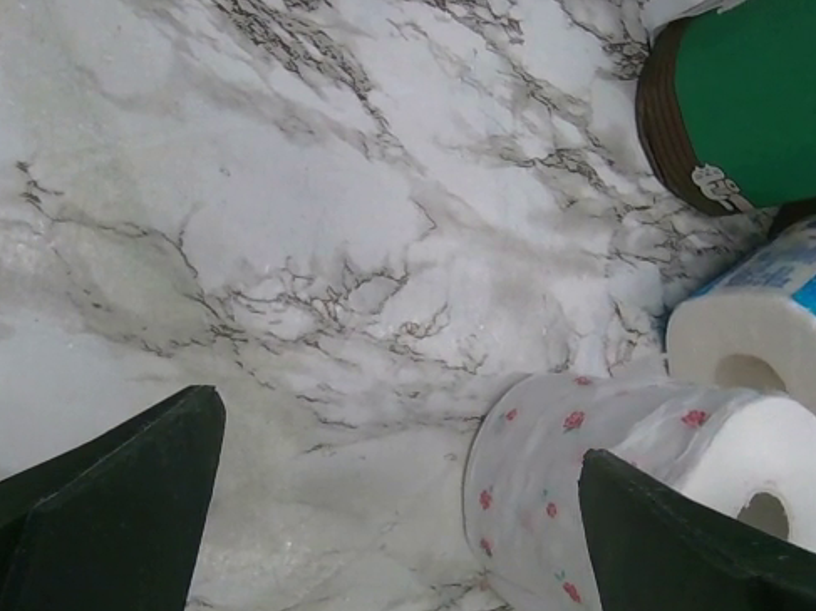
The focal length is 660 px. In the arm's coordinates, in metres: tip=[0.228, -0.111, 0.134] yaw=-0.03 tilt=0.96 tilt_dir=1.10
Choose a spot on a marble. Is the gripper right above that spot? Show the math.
Marble: pixel (349, 200)
Spot straight below the gripper: (237, 422)
Offset right in the image ≈ 0.047 m
Offset up in the image ≈ 0.090 m
Image right, in the arm's axes = (cos(yaw), sin(yaw)) = (cos(-0.03), sin(-0.03)) = (1.000, -0.030)
Image up, in the arm's axes = (-sin(yaw), cos(yaw)) = (0.030, 1.000)
Move = offset right * image right + offset up * image up = 0.047 * (1.000, -0.030) + 0.090 * (0.030, 1.000) = (0.050, 0.089) m
Goal = tip + move = (0.228, -0.111) + (0.050, 0.089) = (0.278, -0.022) m
Distance to move = sqrt(0.050^2 + 0.089^2) = 0.102 m
Lined up (within 0.02 m)? 0.102 >= 0.02, so no
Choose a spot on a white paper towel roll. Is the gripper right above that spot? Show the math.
White paper towel roll: pixel (751, 454)
Spot straight below the gripper: (237, 422)
Offset right in the image ≈ 0.148 m
Offset up in the image ≈ -0.011 m
Image right, in the arm's axes = (cos(yaw), sin(yaw)) = (cos(-0.03), sin(-0.03)) = (1.000, -0.030)
Image up, in the arm's axes = (-sin(yaw), cos(yaw)) = (0.030, 1.000)
Move = offset right * image right + offset up * image up = 0.148 * (1.000, -0.030) + (-0.011) * (0.030, 1.000) = (0.148, -0.015) m
Goal = tip + move = (0.228, -0.111) + (0.148, -0.015) = (0.376, -0.126) m
Distance to move = sqrt(0.148^2 + (-0.015)^2) = 0.149 m
Lined up (within 0.02 m)? 0.149 >= 0.02, so no
